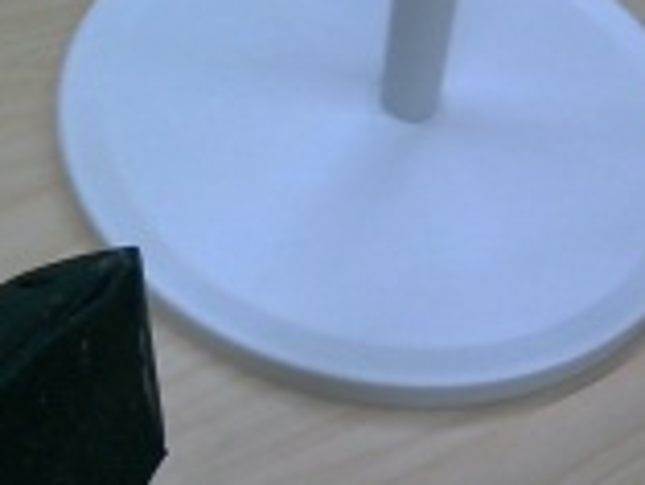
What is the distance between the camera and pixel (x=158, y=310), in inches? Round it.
10 in
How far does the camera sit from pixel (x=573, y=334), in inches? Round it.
10 in
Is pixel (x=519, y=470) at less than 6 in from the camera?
no
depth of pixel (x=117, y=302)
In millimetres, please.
92 mm
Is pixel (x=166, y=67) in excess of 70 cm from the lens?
no
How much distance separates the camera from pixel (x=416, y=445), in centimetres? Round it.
24 cm
